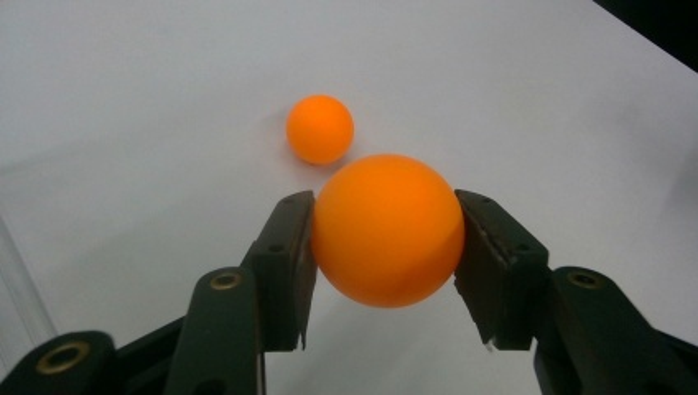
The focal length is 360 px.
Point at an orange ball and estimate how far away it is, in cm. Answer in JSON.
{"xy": [318, 122], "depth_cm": 19.6}
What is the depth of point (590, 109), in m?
0.322
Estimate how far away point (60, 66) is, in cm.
21.1
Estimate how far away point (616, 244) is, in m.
0.250
